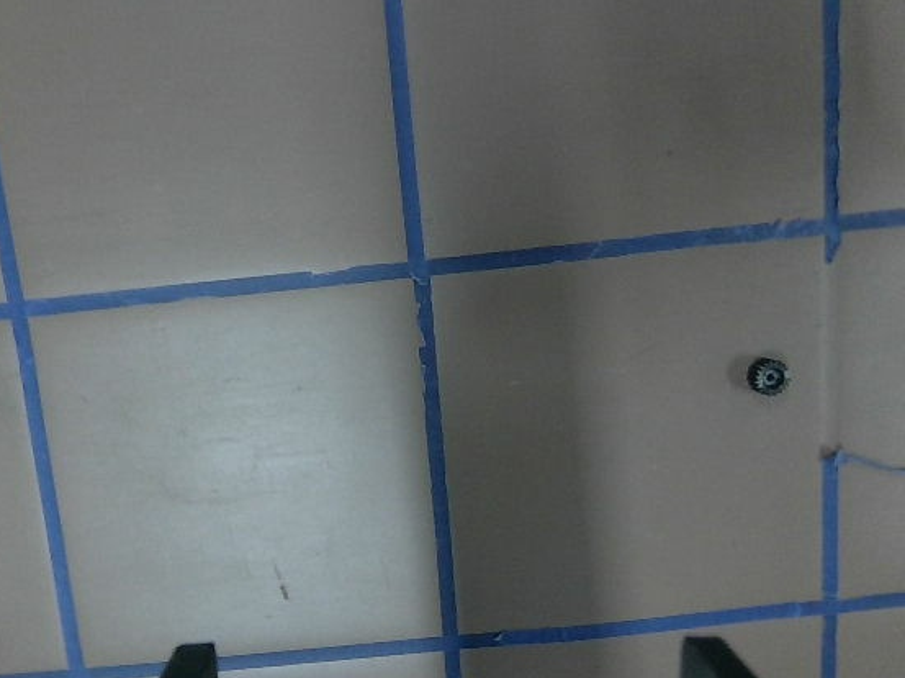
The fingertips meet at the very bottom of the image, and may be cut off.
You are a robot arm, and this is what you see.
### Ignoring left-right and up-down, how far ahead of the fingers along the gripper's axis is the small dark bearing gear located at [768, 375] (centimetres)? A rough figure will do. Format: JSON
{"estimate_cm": 29}

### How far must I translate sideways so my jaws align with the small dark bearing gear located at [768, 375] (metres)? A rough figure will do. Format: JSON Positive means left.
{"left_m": -0.21}

